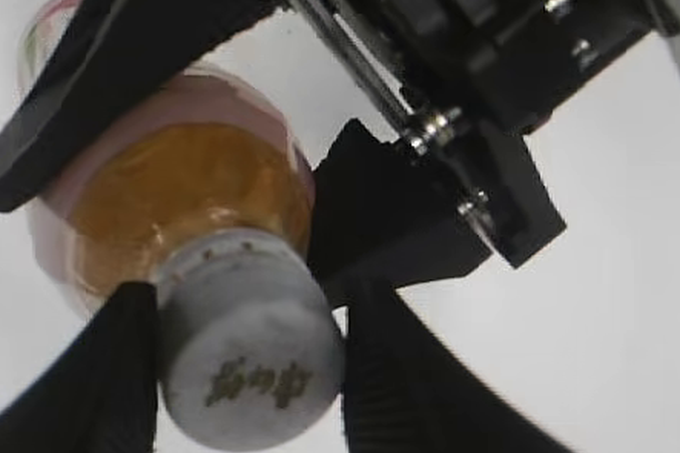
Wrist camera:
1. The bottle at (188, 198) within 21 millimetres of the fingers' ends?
No
